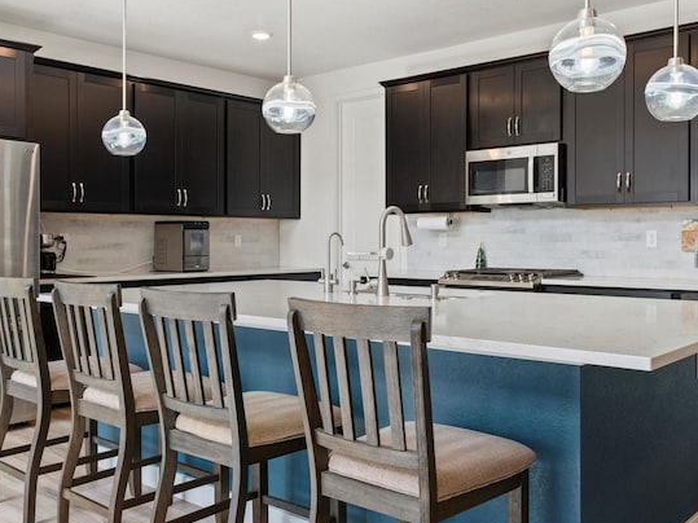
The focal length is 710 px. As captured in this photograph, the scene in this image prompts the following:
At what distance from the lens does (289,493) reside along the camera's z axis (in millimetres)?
2743

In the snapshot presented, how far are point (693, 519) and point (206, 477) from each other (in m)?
1.82

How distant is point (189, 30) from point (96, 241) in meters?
1.80

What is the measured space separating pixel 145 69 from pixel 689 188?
4.23 m

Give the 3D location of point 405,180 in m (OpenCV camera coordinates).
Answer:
(0.45, -0.64, 5.62)

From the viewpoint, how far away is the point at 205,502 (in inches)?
122

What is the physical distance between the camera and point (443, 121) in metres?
5.36

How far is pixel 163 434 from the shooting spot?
7.49 feet

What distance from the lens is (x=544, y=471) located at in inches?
80.4

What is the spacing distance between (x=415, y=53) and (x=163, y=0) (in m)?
2.17

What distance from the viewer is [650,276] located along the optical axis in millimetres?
4688

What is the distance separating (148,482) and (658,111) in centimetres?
270

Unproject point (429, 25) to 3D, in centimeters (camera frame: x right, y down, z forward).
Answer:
(58, -170, 510)

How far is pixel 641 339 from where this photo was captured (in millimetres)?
1779

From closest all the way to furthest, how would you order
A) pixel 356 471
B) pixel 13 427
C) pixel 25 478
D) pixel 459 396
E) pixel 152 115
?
pixel 356 471
pixel 459 396
pixel 25 478
pixel 13 427
pixel 152 115

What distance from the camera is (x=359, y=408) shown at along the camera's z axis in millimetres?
2479

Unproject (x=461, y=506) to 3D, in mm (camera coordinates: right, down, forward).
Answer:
(270, 588, 1713)

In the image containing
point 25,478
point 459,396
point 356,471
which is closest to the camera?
point 356,471

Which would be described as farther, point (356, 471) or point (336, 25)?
point (336, 25)

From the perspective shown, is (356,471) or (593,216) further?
(593,216)

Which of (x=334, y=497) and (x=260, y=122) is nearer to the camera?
(x=334, y=497)

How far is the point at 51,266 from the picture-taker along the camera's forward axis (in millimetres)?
5129

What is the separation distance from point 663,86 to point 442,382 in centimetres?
123
